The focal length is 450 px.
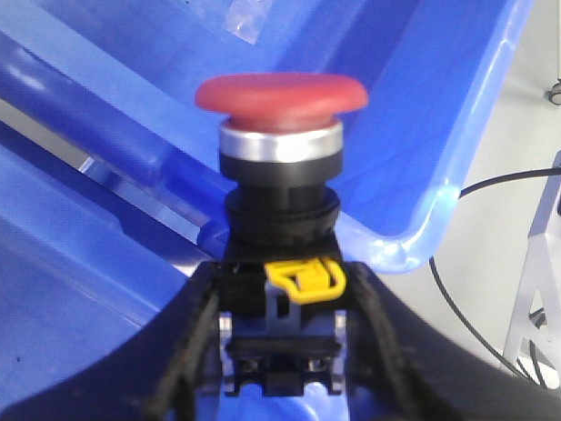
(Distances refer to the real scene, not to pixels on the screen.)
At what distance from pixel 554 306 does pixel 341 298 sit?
41.1 cm

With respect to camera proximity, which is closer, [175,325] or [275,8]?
[175,325]

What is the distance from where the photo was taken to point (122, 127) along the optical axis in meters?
0.174

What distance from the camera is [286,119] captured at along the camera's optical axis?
0.096 metres

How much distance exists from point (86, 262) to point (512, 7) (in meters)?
0.246

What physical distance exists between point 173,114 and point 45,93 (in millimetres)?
50

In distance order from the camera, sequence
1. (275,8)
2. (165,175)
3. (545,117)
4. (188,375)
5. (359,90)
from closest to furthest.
(188,375) → (359,90) → (165,175) → (275,8) → (545,117)

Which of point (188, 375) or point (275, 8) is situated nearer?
point (188, 375)

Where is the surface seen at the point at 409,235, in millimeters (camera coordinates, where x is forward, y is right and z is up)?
(187, 54, -10)

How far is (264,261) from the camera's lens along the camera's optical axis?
0.106 meters

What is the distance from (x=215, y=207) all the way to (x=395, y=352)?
161 mm

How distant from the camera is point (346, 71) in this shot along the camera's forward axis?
0.399 meters

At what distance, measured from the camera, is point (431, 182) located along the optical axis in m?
0.198

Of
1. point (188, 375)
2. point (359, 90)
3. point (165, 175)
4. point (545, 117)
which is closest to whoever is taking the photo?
point (188, 375)

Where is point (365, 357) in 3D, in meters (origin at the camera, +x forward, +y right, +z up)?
(0.093, 0.017, -0.030)

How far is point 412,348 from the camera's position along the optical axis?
0.251 ft

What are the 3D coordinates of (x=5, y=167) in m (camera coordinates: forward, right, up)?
(0.142, -0.086, 0.014)

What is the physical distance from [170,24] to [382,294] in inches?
12.20

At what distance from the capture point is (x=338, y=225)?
181 millimetres

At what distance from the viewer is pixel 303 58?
388mm

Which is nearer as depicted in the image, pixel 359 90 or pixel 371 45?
pixel 359 90

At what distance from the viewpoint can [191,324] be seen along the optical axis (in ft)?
0.285
